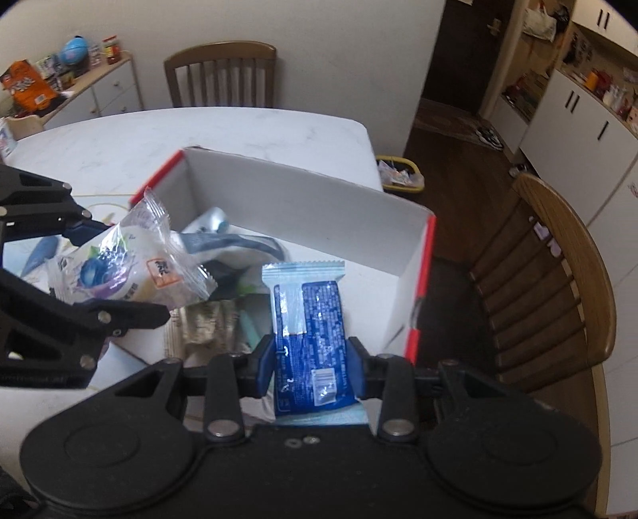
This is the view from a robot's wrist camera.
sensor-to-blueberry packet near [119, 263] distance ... 128 mm
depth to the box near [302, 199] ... 297 mm
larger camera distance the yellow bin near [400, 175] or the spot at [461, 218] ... the spot at [461, 218]
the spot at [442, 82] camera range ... 2163 mm
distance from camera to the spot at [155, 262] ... 138 mm
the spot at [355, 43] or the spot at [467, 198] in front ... the spot at [355, 43]
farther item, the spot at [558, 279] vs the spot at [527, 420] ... the spot at [558, 279]
